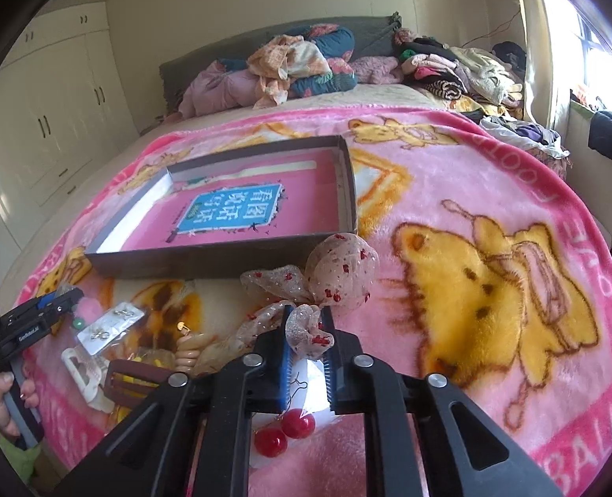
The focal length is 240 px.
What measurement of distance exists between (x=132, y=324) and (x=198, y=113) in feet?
5.00

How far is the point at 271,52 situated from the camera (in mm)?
878

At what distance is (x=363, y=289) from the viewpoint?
0.14 m

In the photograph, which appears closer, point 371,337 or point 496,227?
point 371,337

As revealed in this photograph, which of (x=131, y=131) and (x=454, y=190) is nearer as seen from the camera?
(x=454, y=190)

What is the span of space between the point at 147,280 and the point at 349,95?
1040mm

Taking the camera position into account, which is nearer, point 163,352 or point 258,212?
point 163,352

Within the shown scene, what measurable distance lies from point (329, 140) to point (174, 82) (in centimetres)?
227.3

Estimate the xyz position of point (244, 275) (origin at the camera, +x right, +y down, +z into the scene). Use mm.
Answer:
(-42, 19, 161)

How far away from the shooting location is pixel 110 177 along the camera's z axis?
2.335 ft

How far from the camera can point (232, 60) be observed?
4.622 feet

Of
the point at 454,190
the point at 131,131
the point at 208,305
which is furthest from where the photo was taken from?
the point at 131,131

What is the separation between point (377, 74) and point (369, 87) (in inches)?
8.38

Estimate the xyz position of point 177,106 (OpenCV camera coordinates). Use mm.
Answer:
(-1145, -1276, 1667)

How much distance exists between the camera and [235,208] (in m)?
0.27

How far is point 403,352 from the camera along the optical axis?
12.3 cm

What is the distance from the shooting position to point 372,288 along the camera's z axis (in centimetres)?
16.2

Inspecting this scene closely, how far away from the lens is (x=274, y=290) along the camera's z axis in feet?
0.48

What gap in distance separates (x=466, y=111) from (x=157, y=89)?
2.81 meters

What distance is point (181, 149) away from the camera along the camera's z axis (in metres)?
0.56

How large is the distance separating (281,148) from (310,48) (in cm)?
97.8

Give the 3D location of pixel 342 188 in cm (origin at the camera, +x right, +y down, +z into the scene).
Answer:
(4.2, -6.9, 26.9)

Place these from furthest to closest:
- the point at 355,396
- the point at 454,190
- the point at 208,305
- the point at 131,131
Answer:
the point at 131,131 → the point at 454,190 → the point at 208,305 → the point at 355,396
